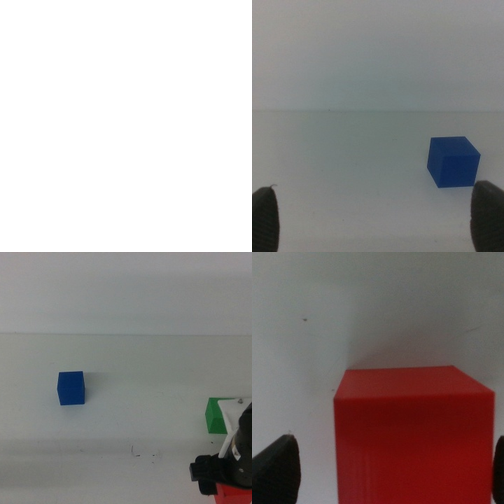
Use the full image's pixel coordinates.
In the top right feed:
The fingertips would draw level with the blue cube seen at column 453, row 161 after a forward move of 26.8 cm.
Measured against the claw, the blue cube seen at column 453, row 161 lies right.
